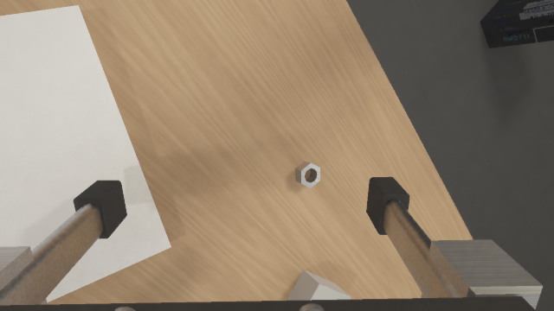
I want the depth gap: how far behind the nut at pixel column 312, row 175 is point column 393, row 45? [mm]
Approx. 1027 mm.

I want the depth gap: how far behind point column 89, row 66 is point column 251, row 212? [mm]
Approx. 53 mm.

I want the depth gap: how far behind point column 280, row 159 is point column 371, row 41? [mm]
Approx. 985 mm.

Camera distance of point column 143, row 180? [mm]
Approx. 139 mm.

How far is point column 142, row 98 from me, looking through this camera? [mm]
Approx. 142 mm.

